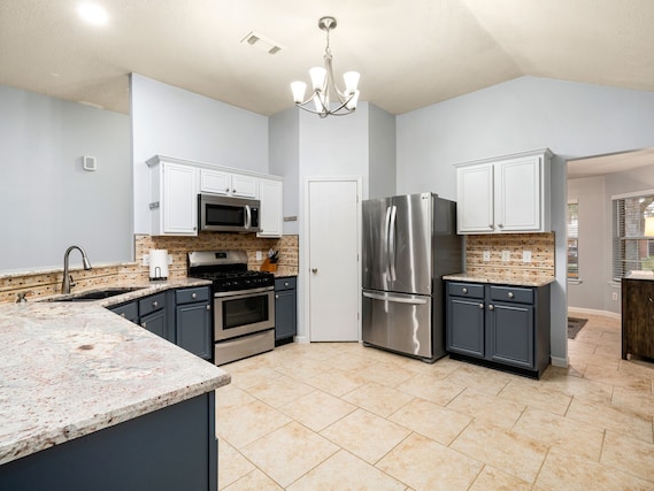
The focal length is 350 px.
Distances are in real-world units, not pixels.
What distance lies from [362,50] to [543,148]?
2000 mm

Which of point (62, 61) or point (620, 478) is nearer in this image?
point (620, 478)

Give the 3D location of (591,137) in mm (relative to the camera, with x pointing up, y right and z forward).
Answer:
(1024, 2506, 3293)

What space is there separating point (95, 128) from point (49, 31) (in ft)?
5.72

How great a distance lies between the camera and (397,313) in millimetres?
3804

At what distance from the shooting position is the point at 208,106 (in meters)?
4.24

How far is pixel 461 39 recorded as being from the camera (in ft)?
9.71

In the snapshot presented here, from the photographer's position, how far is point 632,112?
307 cm

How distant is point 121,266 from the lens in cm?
336

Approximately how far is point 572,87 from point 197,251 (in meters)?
4.26

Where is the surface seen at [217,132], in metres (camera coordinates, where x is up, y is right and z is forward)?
(1.39, -1.35, 4.34)

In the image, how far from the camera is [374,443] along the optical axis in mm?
2207

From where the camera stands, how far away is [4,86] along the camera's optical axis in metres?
3.76

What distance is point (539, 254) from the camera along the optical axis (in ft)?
11.7

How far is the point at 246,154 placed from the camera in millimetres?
4654

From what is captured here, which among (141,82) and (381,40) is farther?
(141,82)

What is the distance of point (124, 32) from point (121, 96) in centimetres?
147

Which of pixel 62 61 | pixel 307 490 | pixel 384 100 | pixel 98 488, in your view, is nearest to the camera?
pixel 98 488

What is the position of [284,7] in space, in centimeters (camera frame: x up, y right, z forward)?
(174, -31, 257)

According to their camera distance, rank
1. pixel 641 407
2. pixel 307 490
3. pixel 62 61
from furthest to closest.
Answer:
1. pixel 62 61
2. pixel 641 407
3. pixel 307 490

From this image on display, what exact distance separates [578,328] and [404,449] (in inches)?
170

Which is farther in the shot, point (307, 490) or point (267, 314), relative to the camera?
point (267, 314)

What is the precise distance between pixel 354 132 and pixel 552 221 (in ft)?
7.83
